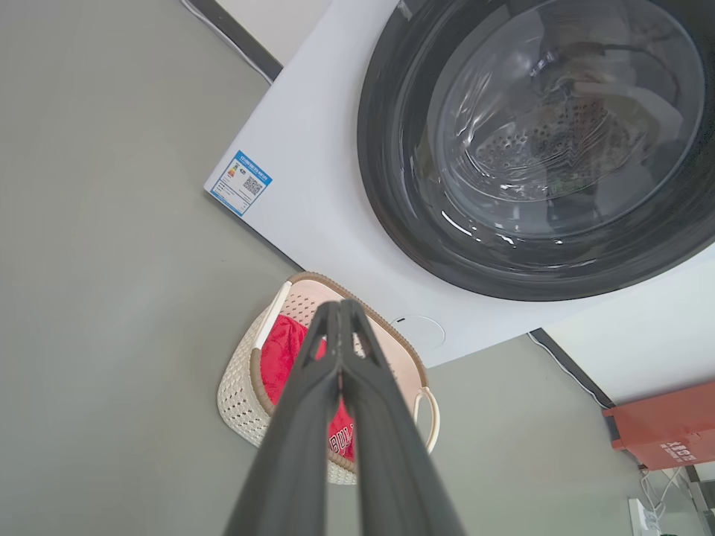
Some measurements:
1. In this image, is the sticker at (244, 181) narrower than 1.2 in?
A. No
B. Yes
A
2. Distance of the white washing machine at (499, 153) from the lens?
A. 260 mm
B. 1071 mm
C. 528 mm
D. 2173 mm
C
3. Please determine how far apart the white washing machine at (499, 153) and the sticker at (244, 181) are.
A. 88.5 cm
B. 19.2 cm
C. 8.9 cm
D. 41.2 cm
D
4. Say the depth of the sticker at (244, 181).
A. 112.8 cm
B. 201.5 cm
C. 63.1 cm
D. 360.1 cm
C
